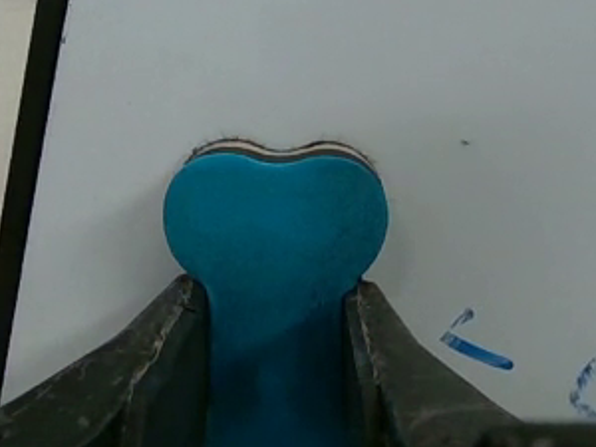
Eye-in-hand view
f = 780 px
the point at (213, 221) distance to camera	134 mm
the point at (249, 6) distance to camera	143 mm
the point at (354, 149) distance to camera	147 mm
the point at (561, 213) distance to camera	152 mm
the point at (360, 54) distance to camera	144 mm
